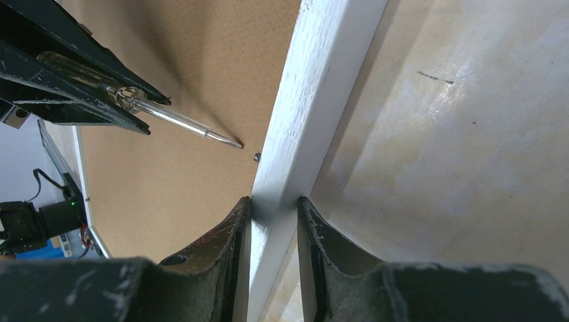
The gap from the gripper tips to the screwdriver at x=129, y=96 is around 0.099 metres.
